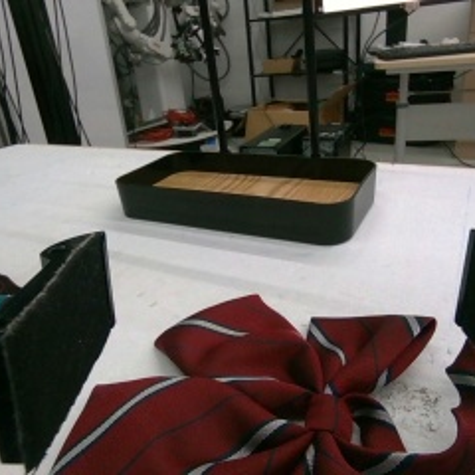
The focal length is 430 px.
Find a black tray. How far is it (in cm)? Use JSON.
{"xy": [256, 204], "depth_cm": 29.4}
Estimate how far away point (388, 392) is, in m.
0.17
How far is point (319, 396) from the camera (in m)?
0.15
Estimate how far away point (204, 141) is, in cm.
298.1
